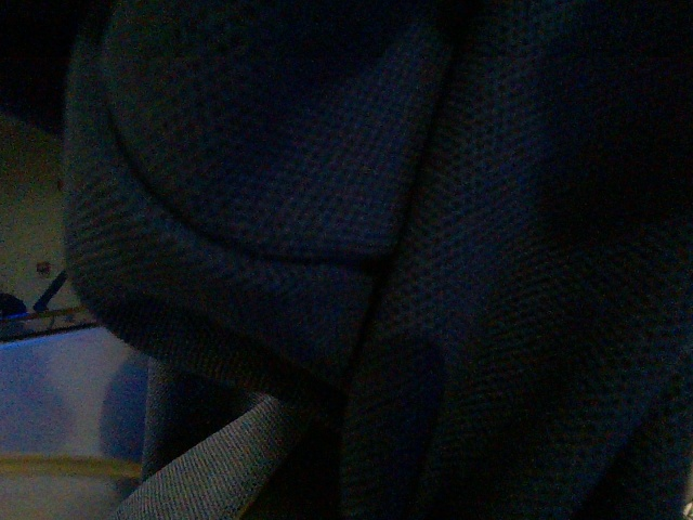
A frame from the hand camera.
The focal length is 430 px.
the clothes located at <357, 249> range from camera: 2.2 inches
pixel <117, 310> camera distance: 2.4 inches
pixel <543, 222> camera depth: 2.3 inches
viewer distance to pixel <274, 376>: 2.5 inches
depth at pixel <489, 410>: 2.4 inches
